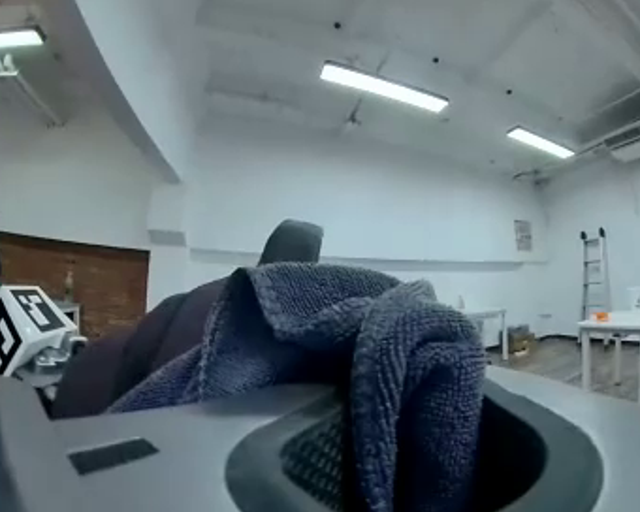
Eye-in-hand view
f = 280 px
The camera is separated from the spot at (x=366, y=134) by 366.3 centimetres.
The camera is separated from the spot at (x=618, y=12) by 101.3 centimetres.
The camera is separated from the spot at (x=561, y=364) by 267.7 centimetres.
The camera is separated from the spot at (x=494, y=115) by 292.0 centimetres.
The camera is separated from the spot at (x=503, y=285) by 390.1 centimetres.
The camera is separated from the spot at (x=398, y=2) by 183.6 centimetres.
